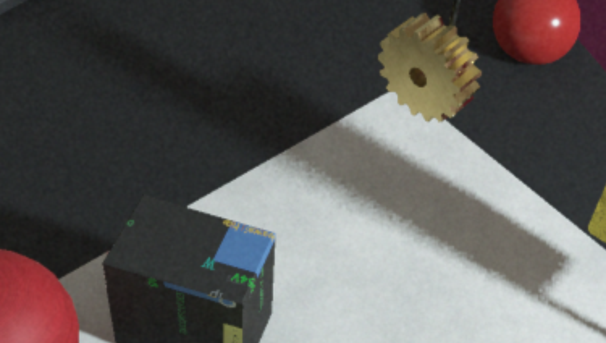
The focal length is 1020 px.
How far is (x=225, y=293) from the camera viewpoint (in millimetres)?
482

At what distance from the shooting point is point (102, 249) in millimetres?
586

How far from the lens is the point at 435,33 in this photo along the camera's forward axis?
0.522 metres

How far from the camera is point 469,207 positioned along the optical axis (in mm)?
620

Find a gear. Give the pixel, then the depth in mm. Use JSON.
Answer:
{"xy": [429, 67], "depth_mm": 522}

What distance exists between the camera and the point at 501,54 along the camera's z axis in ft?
2.362

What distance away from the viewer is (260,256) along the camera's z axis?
0.498 meters

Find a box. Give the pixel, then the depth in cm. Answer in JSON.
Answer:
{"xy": [189, 280], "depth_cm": 48.6}
